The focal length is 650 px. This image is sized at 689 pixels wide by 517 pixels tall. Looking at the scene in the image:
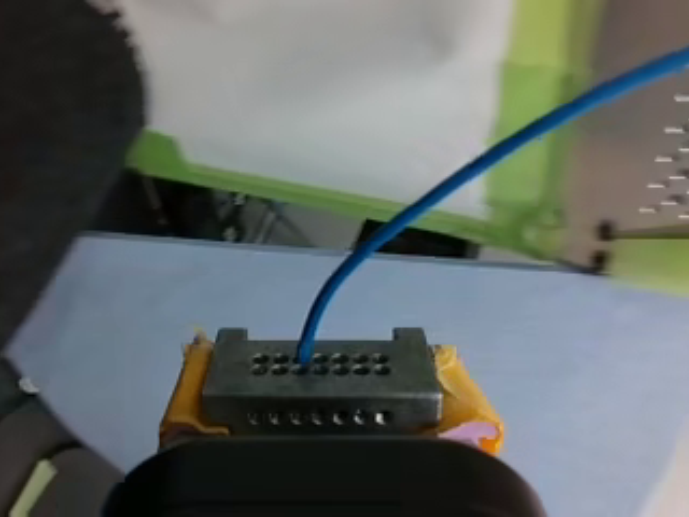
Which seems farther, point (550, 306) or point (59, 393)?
point (59, 393)

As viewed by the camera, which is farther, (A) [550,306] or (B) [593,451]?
(B) [593,451]

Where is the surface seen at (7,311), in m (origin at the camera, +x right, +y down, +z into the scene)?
(-0.201, 0.031, 0.377)

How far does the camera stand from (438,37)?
1.136 ft

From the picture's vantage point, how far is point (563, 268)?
44.9 centimetres

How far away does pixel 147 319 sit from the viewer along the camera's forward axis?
22.38 inches

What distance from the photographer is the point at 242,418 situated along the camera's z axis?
111 mm

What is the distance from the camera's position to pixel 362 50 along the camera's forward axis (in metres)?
0.371

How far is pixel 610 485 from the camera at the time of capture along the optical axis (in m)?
0.627

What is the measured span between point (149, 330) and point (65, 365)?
0.497 ft

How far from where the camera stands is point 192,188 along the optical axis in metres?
0.918

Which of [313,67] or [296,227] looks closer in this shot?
[313,67]

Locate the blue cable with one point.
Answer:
[451,184]

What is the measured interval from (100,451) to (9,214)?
553 mm

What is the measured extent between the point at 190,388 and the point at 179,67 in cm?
38.0

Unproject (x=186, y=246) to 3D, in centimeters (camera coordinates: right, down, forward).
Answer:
(-12.0, -0.9, 48.5)

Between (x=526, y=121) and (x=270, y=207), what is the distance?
0.796 meters

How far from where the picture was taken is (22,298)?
384 millimetres
